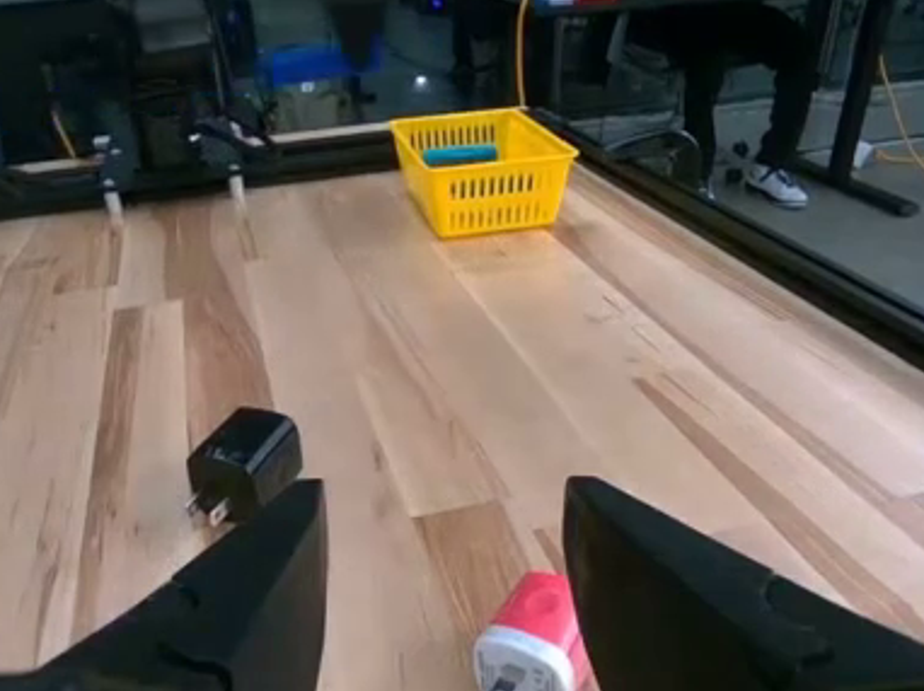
1. Along the line the hand is pointing, how far ahead of the fingertips does the black adapter lie? Measure in centimeters. Tell me briefly.
Close to 18 cm.
2. How much further along its pointing direction must the tool tip go to reach the level of the red-white plug? Measure in centimeters. Tell me briefly.
The red-white plug: 8 cm.
3. My fingers vs the red-white plug: how far apart, left to right? Measure in centimeters. Answer in a sentence.
That's 3 cm to the right.
4. Would the jaws have to travel up or down in the wrist-cam image to be aimed directly at the red-white plug? Answer in a sentence.
I'd say down.
